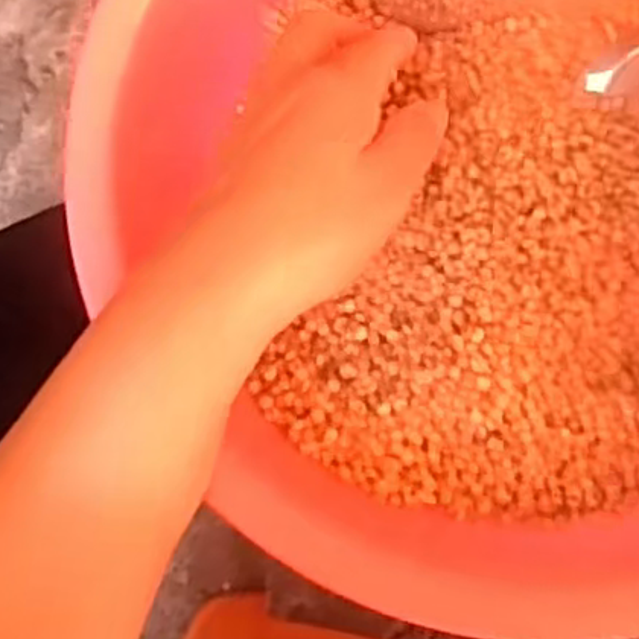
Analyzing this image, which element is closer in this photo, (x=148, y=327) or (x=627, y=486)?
(x=148, y=327)

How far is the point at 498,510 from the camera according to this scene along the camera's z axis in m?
0.384

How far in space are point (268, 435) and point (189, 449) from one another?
8.3 centimetres

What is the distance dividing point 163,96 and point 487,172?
0.421 ft

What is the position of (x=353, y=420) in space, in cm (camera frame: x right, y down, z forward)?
(1.4, 3.8, 38.1)

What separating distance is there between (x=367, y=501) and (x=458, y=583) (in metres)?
0.050

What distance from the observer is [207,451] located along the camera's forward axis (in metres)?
0.315

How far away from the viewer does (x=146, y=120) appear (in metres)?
0.368

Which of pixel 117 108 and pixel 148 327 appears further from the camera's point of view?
pixel 117 108

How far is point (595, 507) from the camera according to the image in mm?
378

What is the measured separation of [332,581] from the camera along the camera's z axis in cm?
33.7

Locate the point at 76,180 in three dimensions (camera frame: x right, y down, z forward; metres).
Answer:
(-0.087, -0.050, 0.350)

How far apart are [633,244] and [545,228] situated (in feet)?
0.146

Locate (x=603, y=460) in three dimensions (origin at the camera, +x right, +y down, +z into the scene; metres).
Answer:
(0.108, 0.052, 0.377)

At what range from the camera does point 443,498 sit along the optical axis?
38.4cm

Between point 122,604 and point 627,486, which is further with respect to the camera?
point 627,486

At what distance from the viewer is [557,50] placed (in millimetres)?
375

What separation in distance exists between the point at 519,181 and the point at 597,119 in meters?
0.037

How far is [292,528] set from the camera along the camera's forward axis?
35.5 centimetres

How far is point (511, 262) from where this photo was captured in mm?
366

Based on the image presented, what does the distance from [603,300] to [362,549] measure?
129 mm
